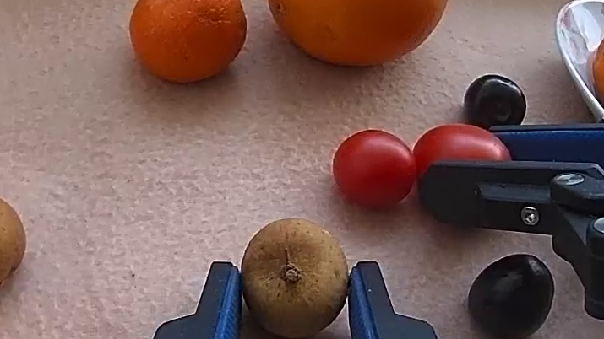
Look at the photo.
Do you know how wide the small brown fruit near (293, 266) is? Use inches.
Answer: 0.9
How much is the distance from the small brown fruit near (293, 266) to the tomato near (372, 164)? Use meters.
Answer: 0.048
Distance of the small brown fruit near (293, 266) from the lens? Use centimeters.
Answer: 11.3
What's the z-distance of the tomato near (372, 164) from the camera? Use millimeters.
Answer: 150
